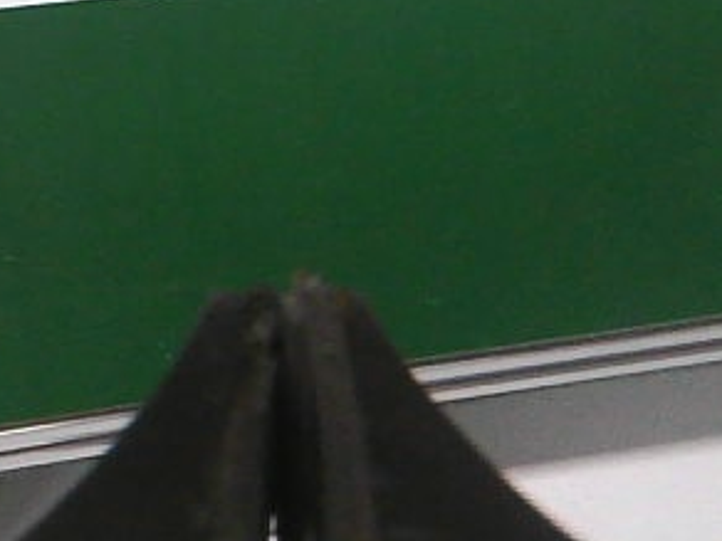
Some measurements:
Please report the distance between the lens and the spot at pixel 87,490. 0.081 meters.
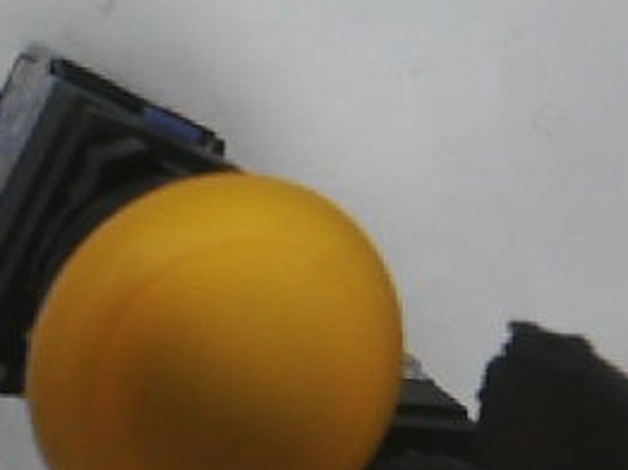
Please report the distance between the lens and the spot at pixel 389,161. 0.205 meters.
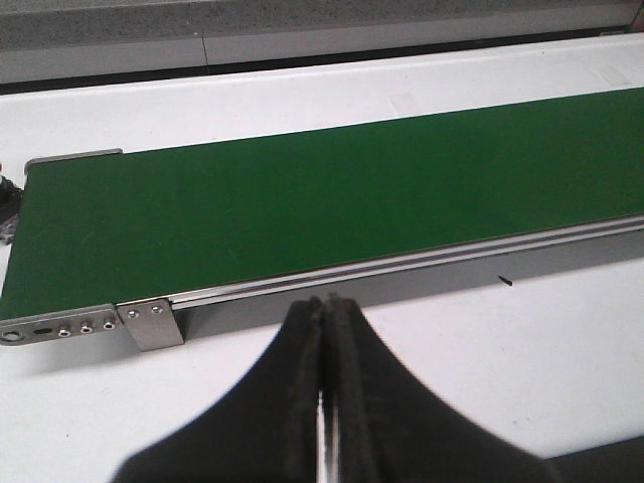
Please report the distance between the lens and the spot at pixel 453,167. 0.426 meters.
